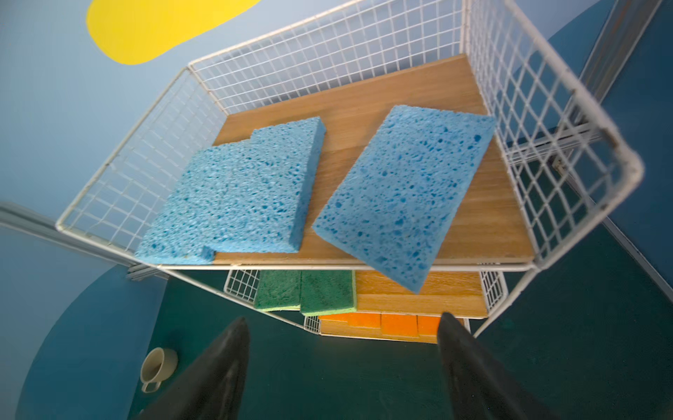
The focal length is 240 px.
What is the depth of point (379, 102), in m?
0.231
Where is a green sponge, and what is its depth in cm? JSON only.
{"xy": [328, 287], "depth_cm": 31.4}
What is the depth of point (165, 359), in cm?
58.6
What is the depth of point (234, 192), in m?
0.198
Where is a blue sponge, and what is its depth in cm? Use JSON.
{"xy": [386, 216], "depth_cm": 14.4}
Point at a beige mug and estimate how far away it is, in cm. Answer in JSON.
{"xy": [160, 363], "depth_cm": 61.0}
